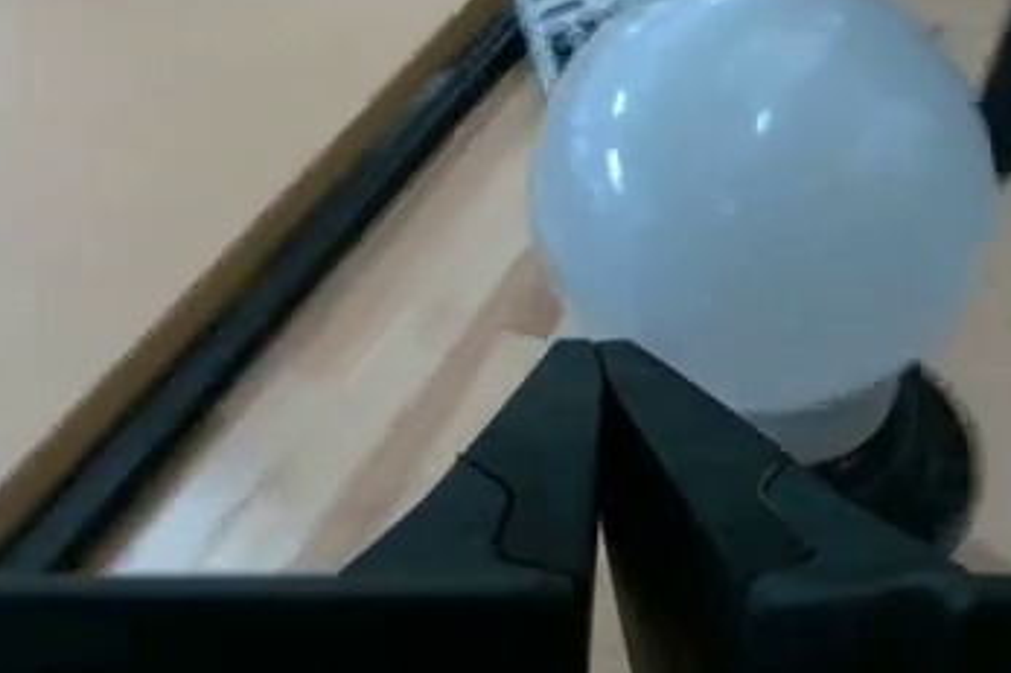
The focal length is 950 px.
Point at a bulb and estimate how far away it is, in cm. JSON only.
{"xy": [764, 190], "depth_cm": 11.8}
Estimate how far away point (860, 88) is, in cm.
12.1
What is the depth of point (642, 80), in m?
0.124
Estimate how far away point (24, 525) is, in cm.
51.7
